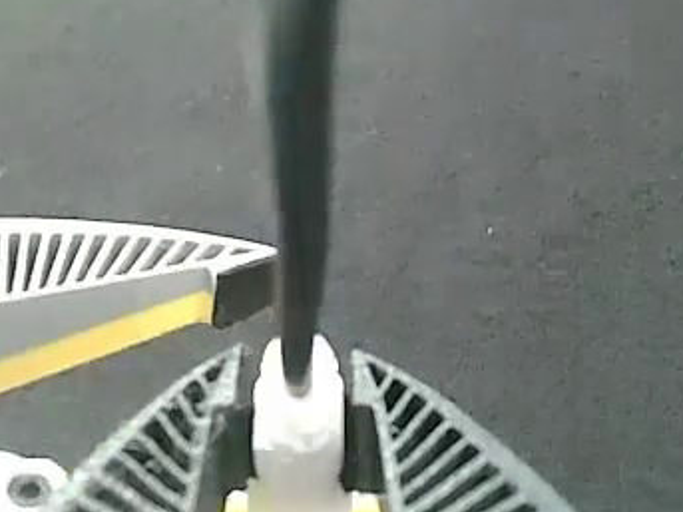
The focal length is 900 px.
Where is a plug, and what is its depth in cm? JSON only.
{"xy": [297, 457], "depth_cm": 11.9}
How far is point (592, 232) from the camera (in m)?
0.267
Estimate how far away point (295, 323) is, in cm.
11.2
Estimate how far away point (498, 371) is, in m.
0.247
